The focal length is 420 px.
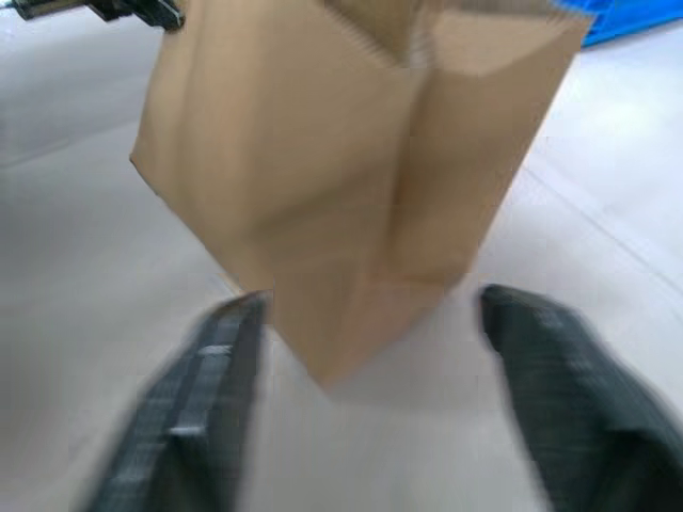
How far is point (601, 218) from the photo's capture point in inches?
10.47

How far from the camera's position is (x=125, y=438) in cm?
5.9

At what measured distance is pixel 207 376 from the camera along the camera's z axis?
0.07 meters

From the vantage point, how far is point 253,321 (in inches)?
3.45

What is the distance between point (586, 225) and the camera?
26.2 centimetres

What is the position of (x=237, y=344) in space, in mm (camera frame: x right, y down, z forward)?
(-18, 16, 74)

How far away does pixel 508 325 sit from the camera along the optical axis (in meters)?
0.09

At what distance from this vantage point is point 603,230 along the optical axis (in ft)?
0.85

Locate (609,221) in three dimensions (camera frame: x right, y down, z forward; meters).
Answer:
(0.173, -0.022, 0.264)

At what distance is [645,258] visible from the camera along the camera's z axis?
0.804 ft

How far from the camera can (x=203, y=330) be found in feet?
0.25

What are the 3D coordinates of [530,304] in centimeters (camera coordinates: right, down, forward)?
(3.8, 1.0, 8.3)
